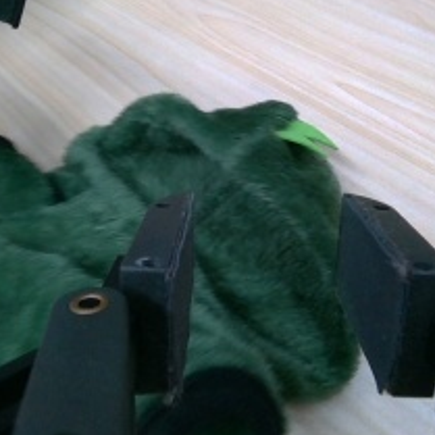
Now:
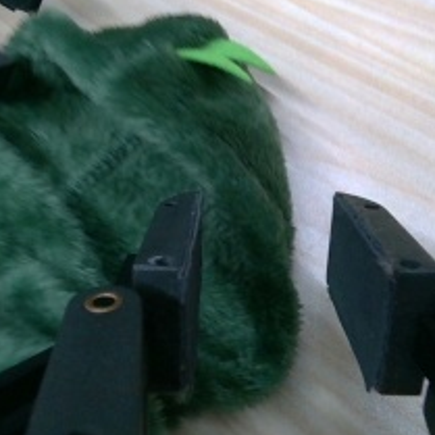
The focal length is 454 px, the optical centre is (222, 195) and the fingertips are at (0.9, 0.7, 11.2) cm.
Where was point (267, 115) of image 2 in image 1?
[335, 181]
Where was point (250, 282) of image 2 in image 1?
[320, 307]
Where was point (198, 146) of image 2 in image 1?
[300, 206]
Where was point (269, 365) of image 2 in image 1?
[341, 367]
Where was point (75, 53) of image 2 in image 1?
[195, 126]
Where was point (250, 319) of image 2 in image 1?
[321, 335]
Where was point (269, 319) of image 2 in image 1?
[340, 334]
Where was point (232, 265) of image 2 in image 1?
[305, 293]
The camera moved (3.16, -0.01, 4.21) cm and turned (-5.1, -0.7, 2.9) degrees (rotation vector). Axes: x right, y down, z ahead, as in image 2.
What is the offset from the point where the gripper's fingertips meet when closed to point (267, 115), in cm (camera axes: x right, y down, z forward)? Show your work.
In image 1: (335, 181)
Lens distortion: small
Corrected for the turn = (335, 181) rotated by (5.1, 0.7, -2.9) degrees = (340, 134)
Shift in x = 340 − 267 = 73 px
Pixels from centre = 340 − 222 = 118 px
Depth = (focal length × move right − pixels from centre × move ahead) / shift = (454 × 3.16 − 118 × 4.21) / 73 = (1434.64 − 496.78) / 73 = 937.86 / 73 = 12.8 cm
Right of the camera = (x − centre x) × depth / focal length = (267 − 222) × 12.8 / 454 = 1.3 cm
Down from the camera = (y − centre y) × depth / focal length = (115 − 195) × 12.8 / 454 = -2.3 cm
From the fingertips = (right, down, depth) − fingertips = (1.3, -2.3, 12.8) − (0.9, 0.7, 11.2) = (0.4, -3.0, 1.6) cm
Between the fingers? no
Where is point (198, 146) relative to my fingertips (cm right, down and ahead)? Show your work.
In image 1: (300, 206)
Lens distortion: small
Corrected for the turn = (300, 206) rotated by (5.1, 0.7, -2.9) degrees = (305, 161)
Shift in x = 305 − 198 = 107 px
Pixels from centre = 305 − 222 = 83 px
Depth = (focal length × move right − pixels from centre × move ahead) / shift = (454 × 3.16 − 83 × 4.21) / 107 = (1434.64 − 349.43) / 107 = 1085.21 / 107 = 10.1 cm
Right of the camera = (x − centre x) × depth / focal length = (198 − 222) × 10.1 / 454 = -0.5 cm
Down from the camera = (y − centre y) × depth / focal length = (146 − 195) × 10.1 / 454 = -1.1 cm
From the fingertips = (right, down, depth) − fingertips = (-0.5, -1.1, 10.1) − (0.9, 0.7, 11.2) = (-1.4, -1.8, -1.1) cm
Between the fingers? no
